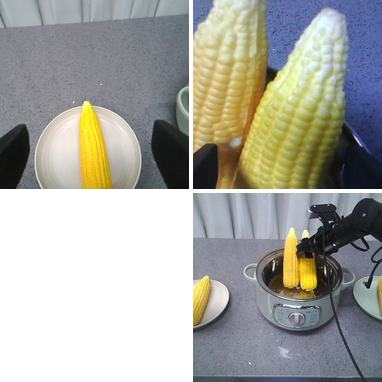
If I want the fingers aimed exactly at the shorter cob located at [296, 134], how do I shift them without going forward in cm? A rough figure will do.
That's 1 centimeter right and 2 centimeters up.
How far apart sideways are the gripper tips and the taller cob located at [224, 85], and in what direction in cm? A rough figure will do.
3 centimeters left, approximately.
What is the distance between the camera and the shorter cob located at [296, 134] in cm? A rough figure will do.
I'd say 10 centimeters.
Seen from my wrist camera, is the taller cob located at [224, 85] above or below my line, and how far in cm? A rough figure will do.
Approximately 4 centimeters up.
